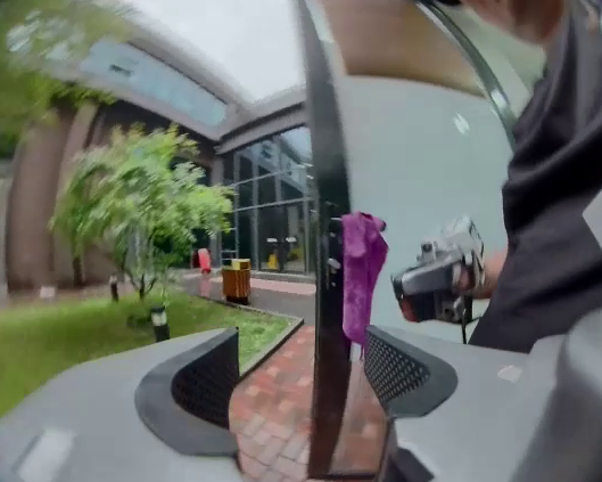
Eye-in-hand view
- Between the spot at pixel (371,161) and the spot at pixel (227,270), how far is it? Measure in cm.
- Approximately 314.7 centimetres.
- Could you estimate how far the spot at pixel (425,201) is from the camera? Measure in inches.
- Approximately 15.2 inches.
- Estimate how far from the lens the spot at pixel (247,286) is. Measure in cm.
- 327.4 centimetres or so.
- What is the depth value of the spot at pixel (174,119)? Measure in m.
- The camera is 4.388 metres from the spot at pixel (174,119).
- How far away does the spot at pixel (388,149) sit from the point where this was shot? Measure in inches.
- 15.6 inches, roughly.
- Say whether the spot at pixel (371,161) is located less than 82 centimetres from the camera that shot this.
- Yes.
